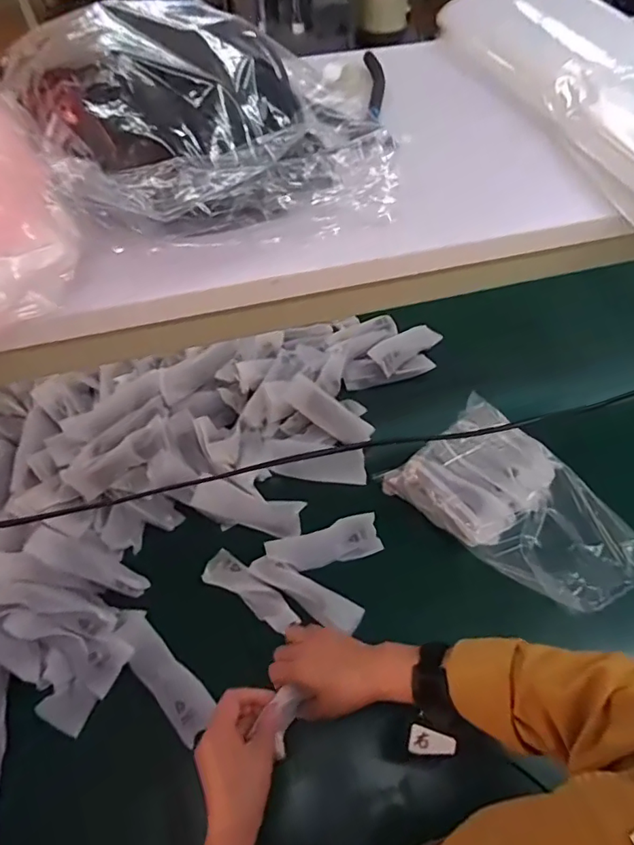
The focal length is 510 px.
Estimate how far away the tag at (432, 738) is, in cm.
46.7
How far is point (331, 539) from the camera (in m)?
0.688
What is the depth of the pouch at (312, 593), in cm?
64.8
